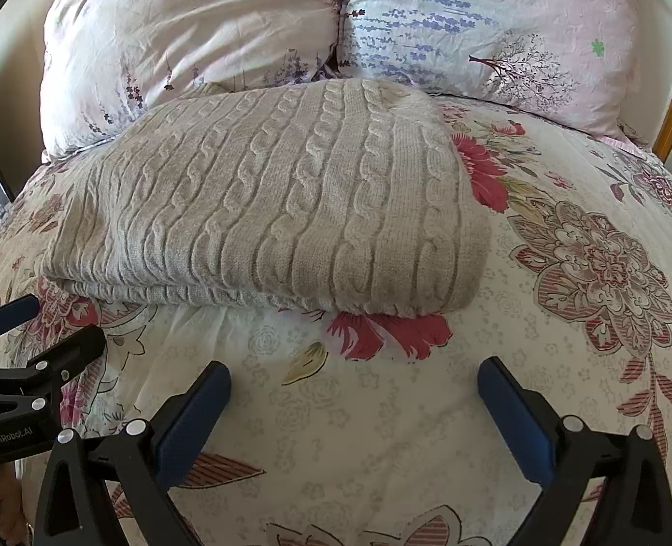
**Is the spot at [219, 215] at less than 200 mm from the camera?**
yes

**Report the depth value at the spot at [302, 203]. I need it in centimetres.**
Its depth is about 11 cm.

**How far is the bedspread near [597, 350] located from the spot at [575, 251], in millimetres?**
It's about 68 mm.

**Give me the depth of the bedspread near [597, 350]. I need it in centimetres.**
The bedspread near [597, 350] sits about 10 cm away.

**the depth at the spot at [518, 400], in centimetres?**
7 cm from the camera.

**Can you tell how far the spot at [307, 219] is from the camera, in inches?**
I'd say 4 in.

